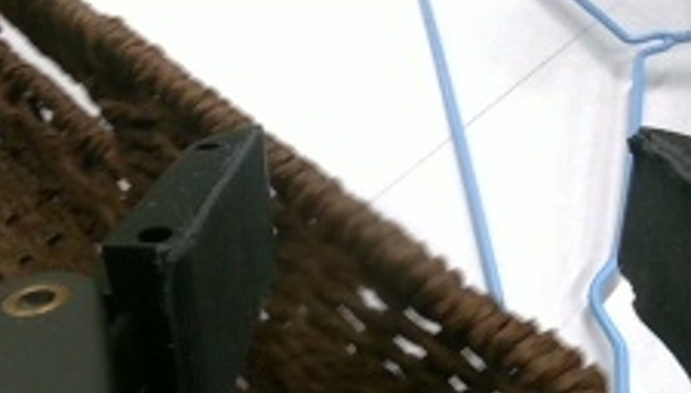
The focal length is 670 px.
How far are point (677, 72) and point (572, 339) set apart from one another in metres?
0.179

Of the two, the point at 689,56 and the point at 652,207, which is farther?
the point at 689,56

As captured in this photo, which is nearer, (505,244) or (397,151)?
(505,244)

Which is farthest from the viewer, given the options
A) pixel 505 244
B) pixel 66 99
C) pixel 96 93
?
pixel 505 244

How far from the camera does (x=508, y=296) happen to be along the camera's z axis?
25.0 centimetres

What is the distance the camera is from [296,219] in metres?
0.141

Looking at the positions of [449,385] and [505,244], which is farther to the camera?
[505,244]

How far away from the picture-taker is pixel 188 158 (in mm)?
102

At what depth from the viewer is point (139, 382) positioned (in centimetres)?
8.2

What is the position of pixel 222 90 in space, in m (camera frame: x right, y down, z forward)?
(-0.056, -0.049, 0.319)

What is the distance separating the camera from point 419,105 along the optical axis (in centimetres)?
31.7

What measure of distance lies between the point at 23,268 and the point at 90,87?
0.326 ft

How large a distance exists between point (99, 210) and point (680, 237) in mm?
187

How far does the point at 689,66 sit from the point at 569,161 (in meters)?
0.107

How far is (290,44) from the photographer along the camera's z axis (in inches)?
13.48

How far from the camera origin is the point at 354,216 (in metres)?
0.126

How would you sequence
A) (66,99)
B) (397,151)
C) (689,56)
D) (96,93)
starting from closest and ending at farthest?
1. (96,93)
2. (66,99)
3. (397,151)
4. (689,56)

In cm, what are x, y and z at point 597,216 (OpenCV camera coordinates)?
(10.8, 0.8, 27.6)

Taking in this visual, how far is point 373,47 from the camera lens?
1.128ft

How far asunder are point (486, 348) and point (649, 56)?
0.291 m

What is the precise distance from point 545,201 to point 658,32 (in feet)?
0.481

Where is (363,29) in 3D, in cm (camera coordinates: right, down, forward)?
(1.1, -8.6, 35.2)

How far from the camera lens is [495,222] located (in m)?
0.273
